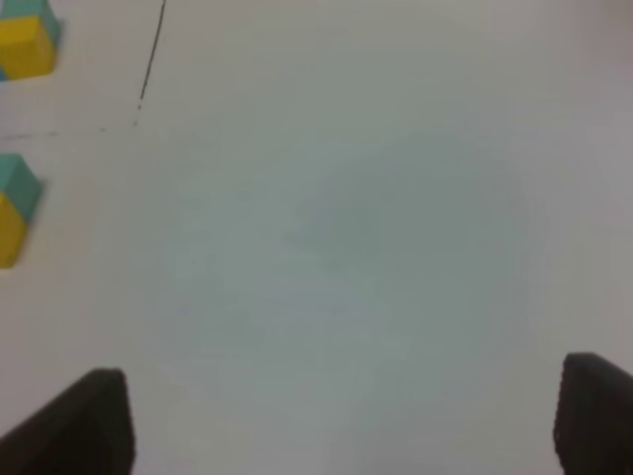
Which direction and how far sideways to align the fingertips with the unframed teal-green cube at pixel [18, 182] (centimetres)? left 22.8
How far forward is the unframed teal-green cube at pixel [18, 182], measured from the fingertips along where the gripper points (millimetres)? 340
